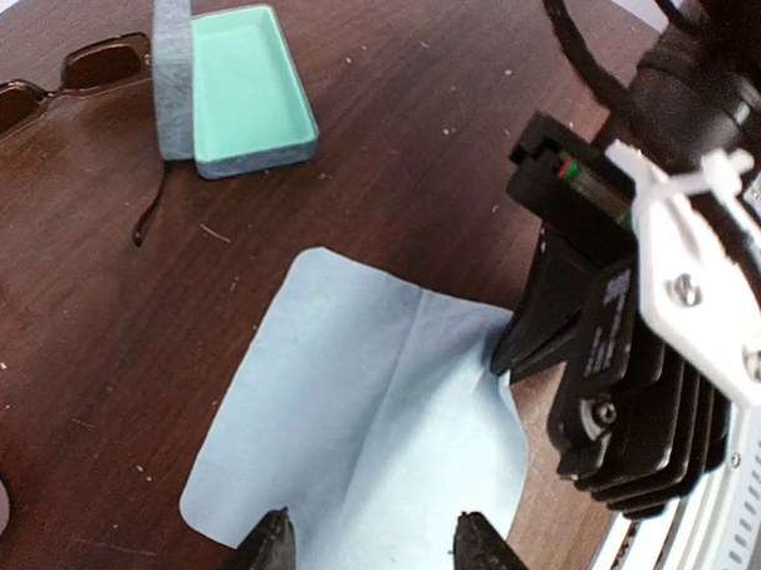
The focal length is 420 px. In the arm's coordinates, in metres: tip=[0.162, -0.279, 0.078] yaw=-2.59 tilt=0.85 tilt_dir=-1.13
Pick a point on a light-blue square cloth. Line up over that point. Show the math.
Light-blue square cloth: at (366, 419)
Going straight down, the gripper lands at: (353, 515)
Error right in the picture ≈ 0.004 m
Error up in the picture ≈ 0.040 m
Picture right, in the arm's axes = (cos(yaw), sin(yaw)) = (cos(-2.59), sin(-2.59)) = (-0.852, -0.524)
Picture up, in the arm's axes = (-sin(yaw), cos(yaw)) = (0.524, -0.852)
Move = error right × picture right + error up × picture up = 0.004 × (-0.852, -0.524) + 0.040 × (0.524, -0.852) = (0.018, -0.036) m
New position = tip + move = (0.162, -0.279) + (0.018, -0.036) = (0.180, -0.315) m
Distance to move = √(0.018² + (-0.036)²) = 0.040 m
Lined up before moving (within 0.02 m)? 0.040 ≥ 0.02, so no
